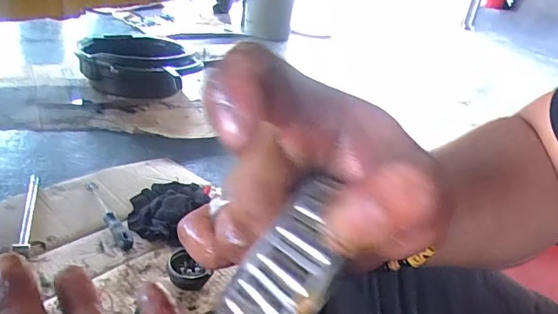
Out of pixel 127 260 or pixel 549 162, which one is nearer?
pixel 549 162

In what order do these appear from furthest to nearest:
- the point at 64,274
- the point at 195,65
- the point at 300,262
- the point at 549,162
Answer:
the point at 195,65 > the point at 549,162 > the point at 64,274 > the point at 300,262

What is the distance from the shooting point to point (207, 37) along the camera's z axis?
2.252 meters

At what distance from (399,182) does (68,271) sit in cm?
16.4

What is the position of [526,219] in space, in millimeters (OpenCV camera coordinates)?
(171, 43, 303)

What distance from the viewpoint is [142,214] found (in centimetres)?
83.8

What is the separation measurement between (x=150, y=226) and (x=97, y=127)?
50.6cm

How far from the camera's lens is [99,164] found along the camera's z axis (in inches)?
40.71

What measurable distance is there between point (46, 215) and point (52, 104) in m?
0.541

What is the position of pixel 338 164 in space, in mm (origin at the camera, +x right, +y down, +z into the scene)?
(23, 3, 169)

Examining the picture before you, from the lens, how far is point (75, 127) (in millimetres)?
1181

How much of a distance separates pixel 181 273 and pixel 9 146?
64.2 cm

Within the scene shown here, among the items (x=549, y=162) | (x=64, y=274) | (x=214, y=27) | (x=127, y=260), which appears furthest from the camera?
(x=214, y=27)

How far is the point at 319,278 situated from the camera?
0.439 feet

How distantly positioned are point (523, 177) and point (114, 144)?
1006mm

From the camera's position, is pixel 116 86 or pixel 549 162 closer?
pixel 549 162

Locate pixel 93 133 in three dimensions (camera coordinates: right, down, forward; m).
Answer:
(-0.489, -0.062, 1.155)

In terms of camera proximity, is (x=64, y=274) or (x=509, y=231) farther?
(x=509, y=231)

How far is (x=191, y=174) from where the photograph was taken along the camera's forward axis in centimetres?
103.3

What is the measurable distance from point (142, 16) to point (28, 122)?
1.419m

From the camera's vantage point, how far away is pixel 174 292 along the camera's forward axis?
683mm

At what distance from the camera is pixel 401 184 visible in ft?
0.445

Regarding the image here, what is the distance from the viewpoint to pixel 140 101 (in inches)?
53.60
